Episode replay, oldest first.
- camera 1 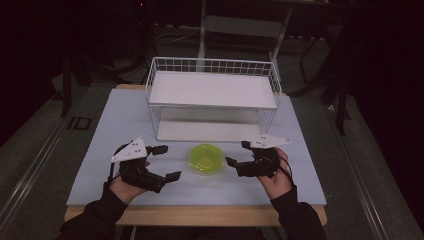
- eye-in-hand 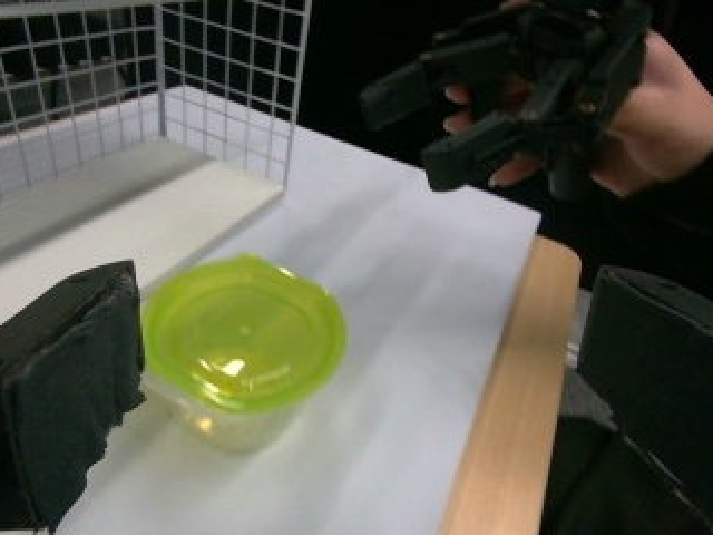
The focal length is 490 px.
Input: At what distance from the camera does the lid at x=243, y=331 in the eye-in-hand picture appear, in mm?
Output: Around 252 mm.
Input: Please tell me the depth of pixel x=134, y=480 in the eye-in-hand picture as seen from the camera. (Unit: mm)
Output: It's 230 mm away.
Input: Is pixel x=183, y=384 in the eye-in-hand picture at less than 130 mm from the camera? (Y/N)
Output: N.
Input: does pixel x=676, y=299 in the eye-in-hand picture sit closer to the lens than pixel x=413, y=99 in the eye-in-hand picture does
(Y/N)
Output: Y.
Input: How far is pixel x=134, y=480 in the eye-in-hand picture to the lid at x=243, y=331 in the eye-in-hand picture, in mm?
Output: My estimate is 91 mm.
